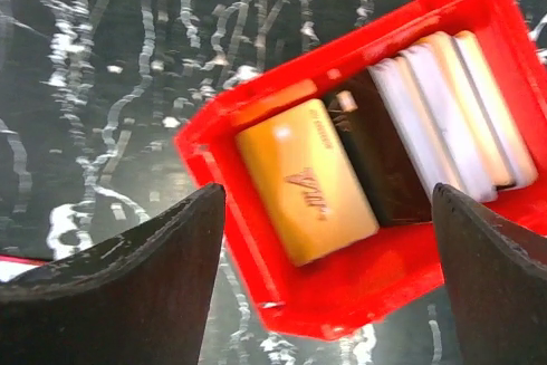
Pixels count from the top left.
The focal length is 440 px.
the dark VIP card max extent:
8.5 cm
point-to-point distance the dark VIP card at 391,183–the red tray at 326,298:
7.0 cm
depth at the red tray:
22.1 cm
